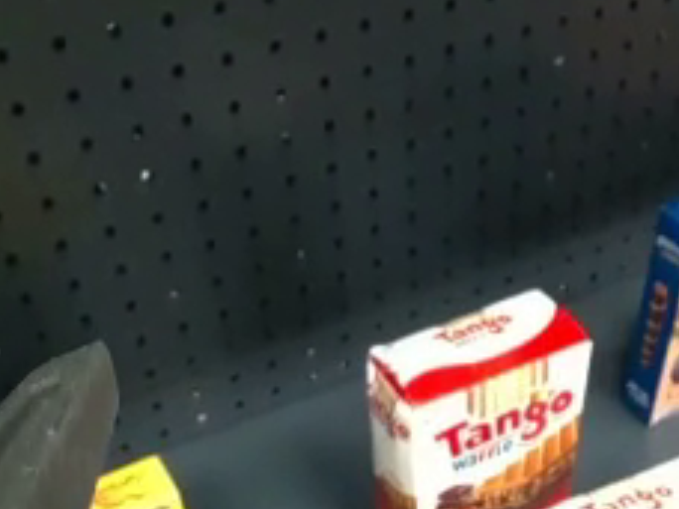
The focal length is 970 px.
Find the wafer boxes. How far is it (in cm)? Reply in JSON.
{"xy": [483, 436], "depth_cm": 44.7}
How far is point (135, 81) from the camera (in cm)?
43.6
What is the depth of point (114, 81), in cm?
43.2
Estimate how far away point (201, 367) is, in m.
0.56
